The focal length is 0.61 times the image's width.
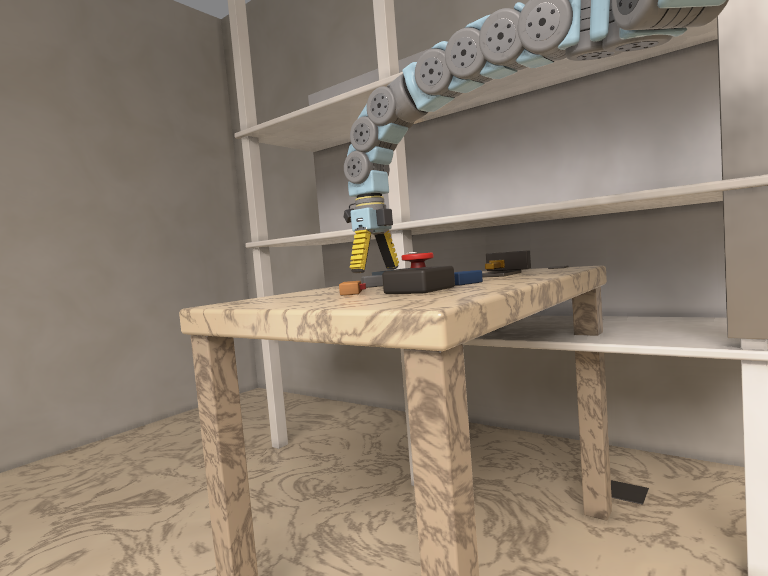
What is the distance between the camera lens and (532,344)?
1417 millimetres

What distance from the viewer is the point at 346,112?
1.91 m

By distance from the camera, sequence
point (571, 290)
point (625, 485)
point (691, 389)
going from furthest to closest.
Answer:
point (691, 389)
point (625, 485)
point (571, 290)

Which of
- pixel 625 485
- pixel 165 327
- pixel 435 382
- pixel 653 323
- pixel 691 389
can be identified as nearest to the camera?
pixel 435 382

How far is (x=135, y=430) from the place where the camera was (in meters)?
2.67

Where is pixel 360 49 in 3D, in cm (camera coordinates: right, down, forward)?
(-12.6, -127.9, 254.6)

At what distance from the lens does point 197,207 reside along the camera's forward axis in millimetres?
3048

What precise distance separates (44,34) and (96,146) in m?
0.56

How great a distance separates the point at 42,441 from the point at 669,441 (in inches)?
112.34

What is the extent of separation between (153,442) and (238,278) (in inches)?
47.68

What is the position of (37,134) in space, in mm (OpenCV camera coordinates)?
(-1727, -765, 2365)

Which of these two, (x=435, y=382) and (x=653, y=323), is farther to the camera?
(x=653, y=323)

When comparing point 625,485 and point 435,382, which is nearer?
point 435,382

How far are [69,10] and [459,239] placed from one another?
2.38 meters

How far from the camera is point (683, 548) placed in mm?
1299

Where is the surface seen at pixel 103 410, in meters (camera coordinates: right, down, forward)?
(-1.523, 0.665, 2.576)

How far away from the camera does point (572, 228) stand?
1793mm

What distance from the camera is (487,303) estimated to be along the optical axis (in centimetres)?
78.2

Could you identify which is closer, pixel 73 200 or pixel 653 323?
pixel 653 323

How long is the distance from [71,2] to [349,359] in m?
2.43

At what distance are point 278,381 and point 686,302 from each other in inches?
66.61

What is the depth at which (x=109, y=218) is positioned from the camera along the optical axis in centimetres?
262.4

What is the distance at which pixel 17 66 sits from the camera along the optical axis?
230.6cm
